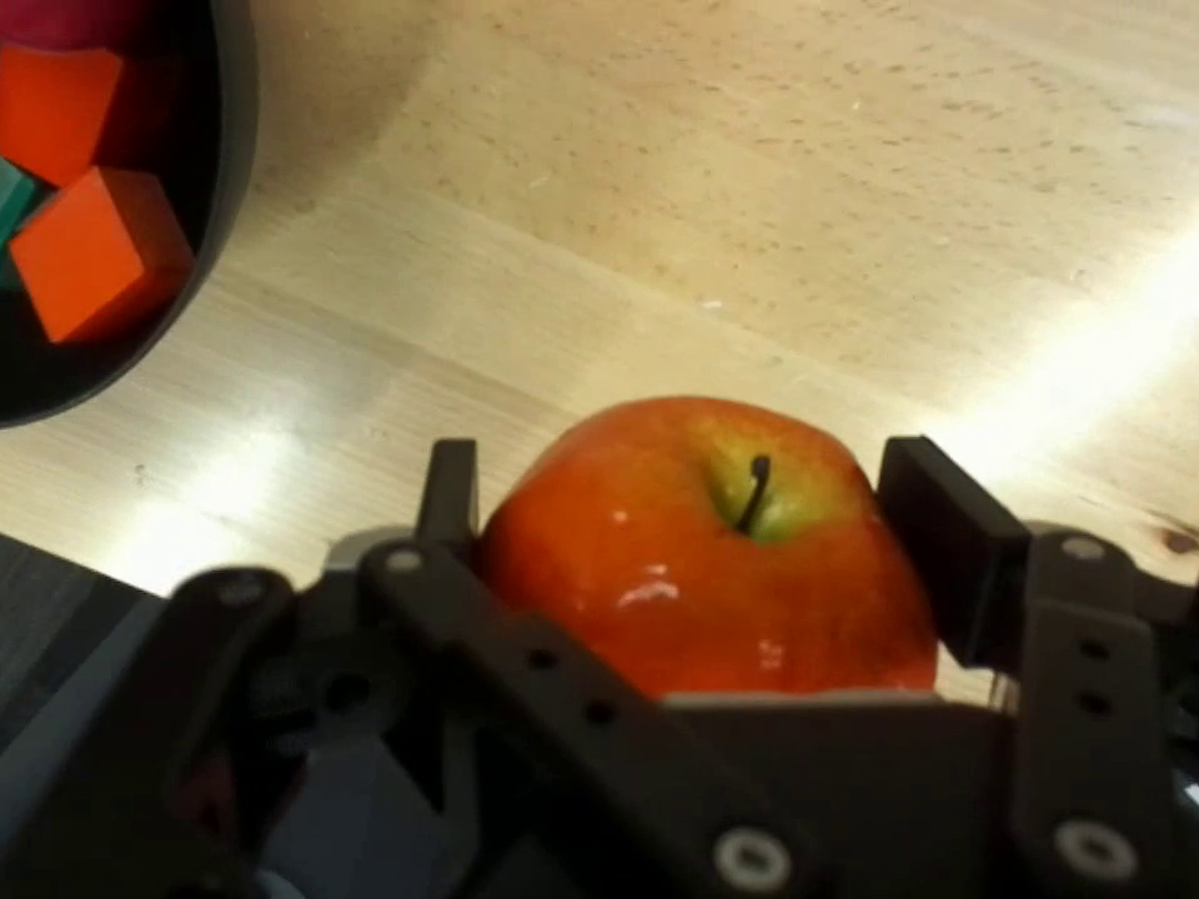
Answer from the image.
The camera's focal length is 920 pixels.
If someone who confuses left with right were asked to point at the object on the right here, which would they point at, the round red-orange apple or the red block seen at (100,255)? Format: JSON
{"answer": "the red block"}
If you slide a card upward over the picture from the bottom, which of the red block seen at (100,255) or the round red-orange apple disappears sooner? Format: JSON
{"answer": "the round red-orange apple"}
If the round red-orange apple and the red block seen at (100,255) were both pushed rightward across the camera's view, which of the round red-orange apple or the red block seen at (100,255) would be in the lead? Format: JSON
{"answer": "the round red-orange apple"}
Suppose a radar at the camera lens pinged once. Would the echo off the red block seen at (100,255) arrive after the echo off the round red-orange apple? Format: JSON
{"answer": "yes"}
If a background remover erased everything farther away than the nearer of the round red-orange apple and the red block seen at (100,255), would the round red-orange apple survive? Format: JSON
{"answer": "yes"}
